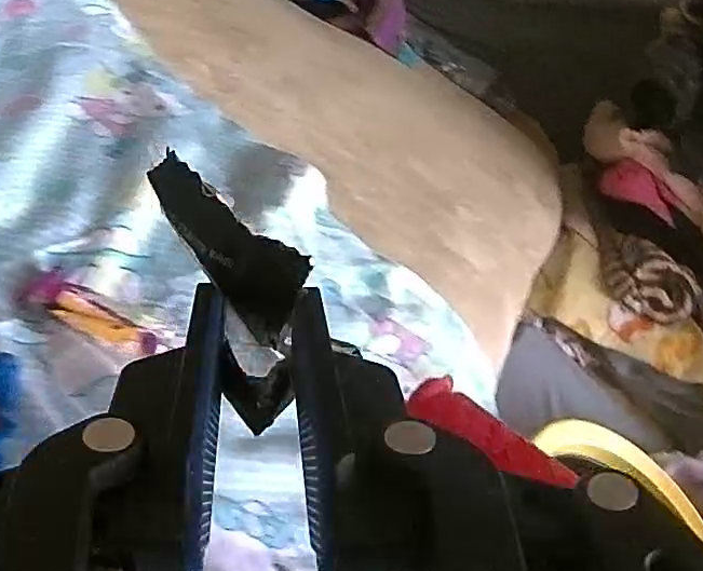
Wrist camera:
Q: Between the spot at x=462, y=42 and the spot at x=77, y=308, which is at greater depth?
A. the spot at x=77, y=308
B. the spot at x=462, y=42
A: B. the spot at x=462, y=42
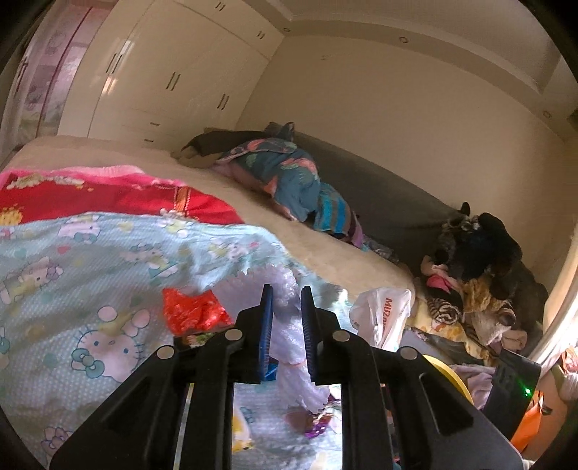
Q: Between the spot at x=107, y=223 and the spot at x=332, y=101, which is at greater depth?
A. the spot at x=332, y=101
B. the spot at x=107, y=223
A: A. the spot at x=332, y=101
